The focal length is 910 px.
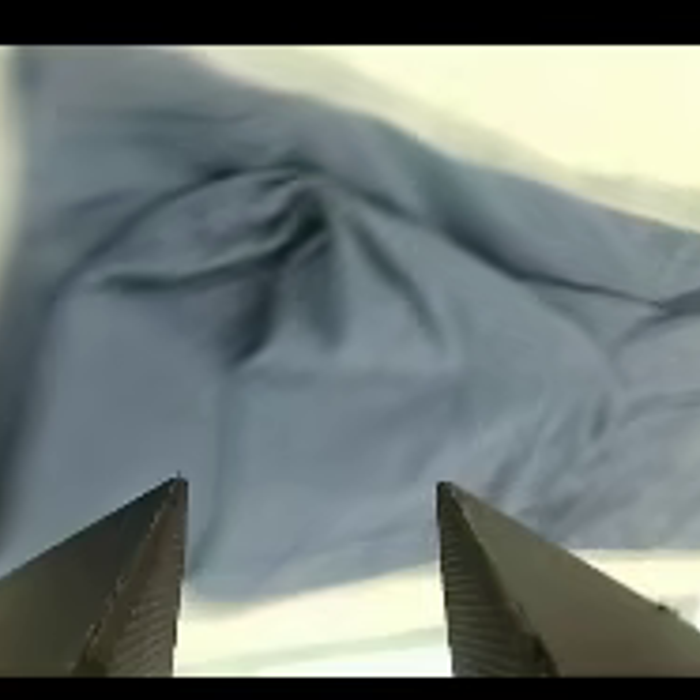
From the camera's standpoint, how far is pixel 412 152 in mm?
319

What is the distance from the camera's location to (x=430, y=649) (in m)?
0.395

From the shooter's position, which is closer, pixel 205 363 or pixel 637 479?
pixel 205 363

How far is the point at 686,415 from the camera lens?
45.3 centimetres

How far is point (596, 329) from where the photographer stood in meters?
0.400

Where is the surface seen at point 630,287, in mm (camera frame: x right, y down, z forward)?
(124, -28, 405)

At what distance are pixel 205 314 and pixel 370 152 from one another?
3.13 inches

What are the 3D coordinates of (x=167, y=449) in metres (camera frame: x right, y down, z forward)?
(-0.060, 0.033, 0.297)

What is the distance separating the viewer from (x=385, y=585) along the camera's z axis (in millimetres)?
370

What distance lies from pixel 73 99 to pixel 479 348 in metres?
0.185

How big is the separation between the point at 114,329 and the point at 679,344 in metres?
0.276

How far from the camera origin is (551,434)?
15.78 inches

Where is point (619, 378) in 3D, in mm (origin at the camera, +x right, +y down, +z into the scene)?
(123, 13, 415)

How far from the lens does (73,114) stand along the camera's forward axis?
0.250 meters

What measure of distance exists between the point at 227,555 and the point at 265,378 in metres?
0.067

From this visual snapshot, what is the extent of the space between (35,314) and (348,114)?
12.0cm

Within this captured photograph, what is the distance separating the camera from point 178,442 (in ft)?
0.981

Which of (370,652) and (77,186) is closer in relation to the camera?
(77,186)

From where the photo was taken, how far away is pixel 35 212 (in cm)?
25.2

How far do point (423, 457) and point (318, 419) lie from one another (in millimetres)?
56

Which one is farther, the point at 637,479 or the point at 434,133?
the point at 637,479
